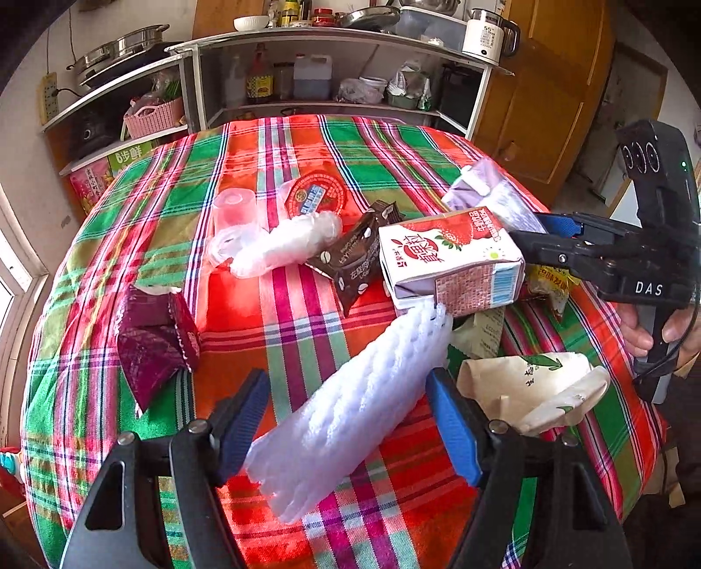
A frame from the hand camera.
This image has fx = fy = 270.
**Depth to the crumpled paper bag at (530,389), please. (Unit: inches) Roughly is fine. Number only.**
4

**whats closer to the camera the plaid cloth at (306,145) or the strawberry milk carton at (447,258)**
strawberry milk carton

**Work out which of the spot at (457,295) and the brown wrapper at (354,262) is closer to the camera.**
spot at (457,295)

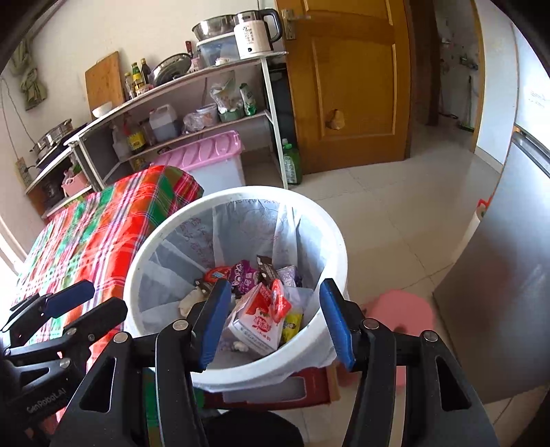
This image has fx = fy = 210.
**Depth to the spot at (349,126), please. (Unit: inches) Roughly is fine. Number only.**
41

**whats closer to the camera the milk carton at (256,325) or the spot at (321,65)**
milk carton at (256,325)

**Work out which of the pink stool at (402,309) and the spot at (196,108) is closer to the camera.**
pink stool at (402,309)

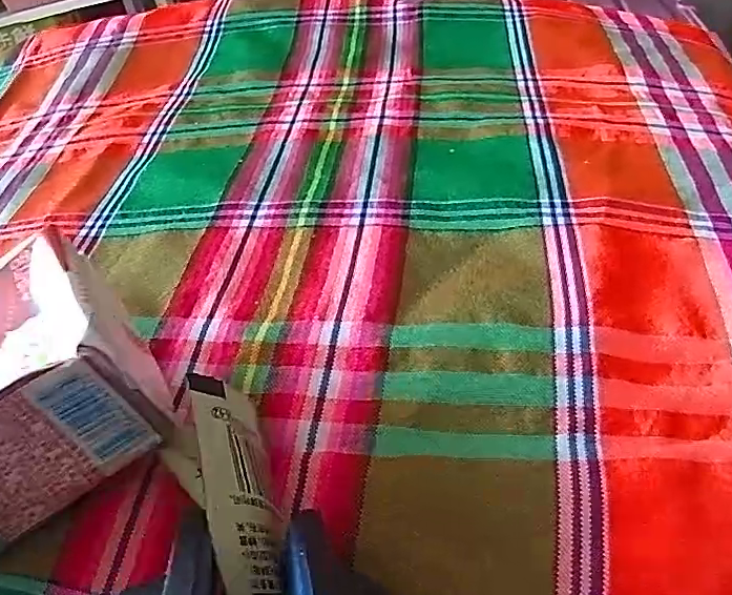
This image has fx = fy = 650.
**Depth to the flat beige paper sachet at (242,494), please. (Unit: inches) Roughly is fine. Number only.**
4

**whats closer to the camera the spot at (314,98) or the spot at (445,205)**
spot at (445,205)

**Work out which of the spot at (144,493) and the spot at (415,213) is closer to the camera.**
spot at (144,493)

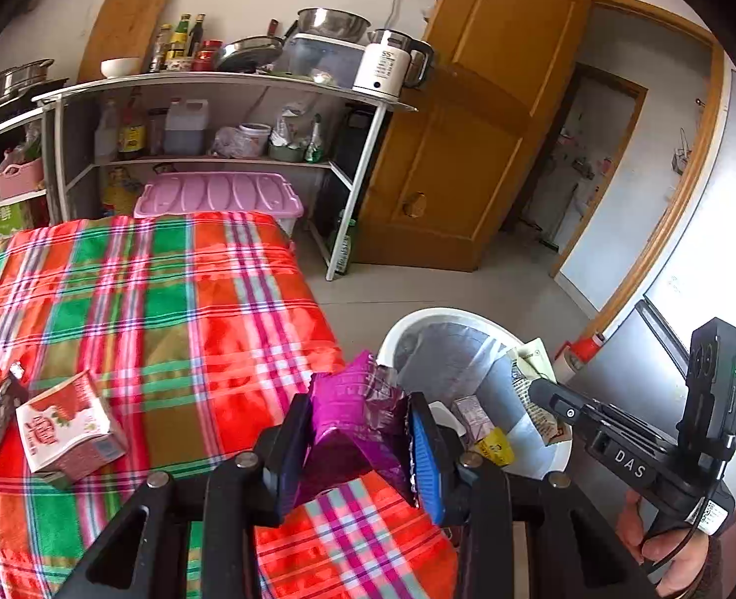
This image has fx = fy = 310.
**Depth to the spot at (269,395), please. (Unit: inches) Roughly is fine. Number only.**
8

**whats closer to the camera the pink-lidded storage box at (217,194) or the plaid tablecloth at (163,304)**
plaid tablecloth

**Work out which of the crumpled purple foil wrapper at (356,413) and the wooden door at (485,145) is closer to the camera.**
crumpled purple foil wrapper

